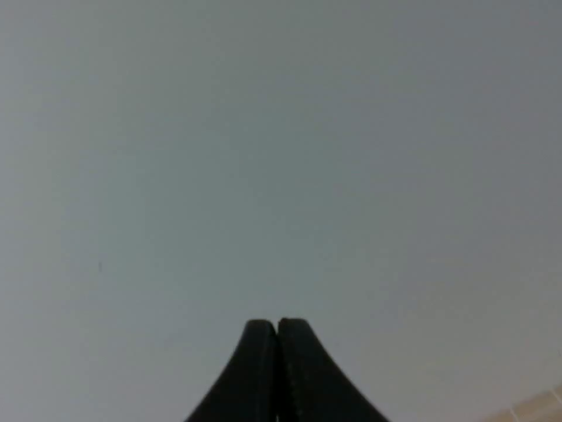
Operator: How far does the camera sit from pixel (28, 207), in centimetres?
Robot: 41.8 centimetres
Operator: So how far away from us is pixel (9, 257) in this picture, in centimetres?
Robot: 42.9 centimetres
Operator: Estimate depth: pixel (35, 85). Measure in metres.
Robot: 0.394 metres
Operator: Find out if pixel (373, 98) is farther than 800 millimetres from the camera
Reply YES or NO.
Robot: NO
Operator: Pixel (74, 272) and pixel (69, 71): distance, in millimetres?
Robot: 162 millimetres
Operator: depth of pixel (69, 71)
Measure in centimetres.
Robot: 39.3 centimetres
